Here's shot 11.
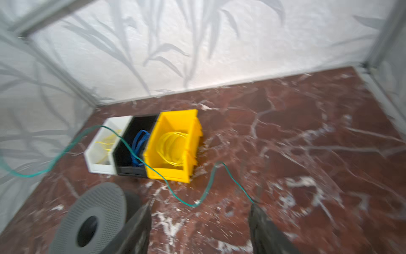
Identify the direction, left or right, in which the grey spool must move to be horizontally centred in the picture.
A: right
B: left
A

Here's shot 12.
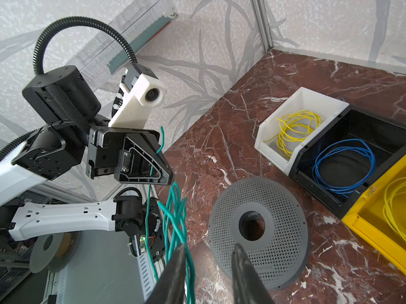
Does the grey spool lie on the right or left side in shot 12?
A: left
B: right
B

